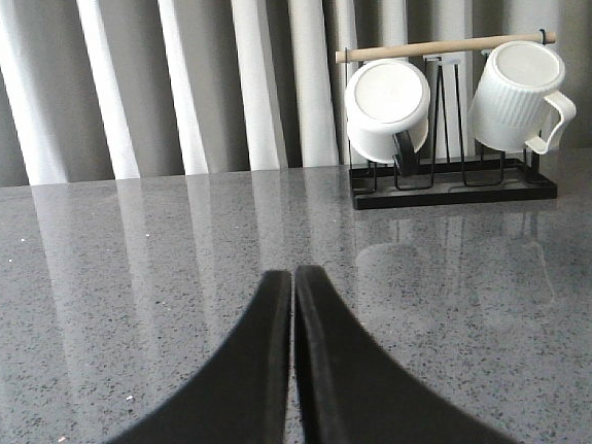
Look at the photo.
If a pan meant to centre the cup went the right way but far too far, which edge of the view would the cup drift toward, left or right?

left

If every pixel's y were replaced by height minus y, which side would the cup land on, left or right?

right

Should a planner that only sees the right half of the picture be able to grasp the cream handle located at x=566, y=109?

yes

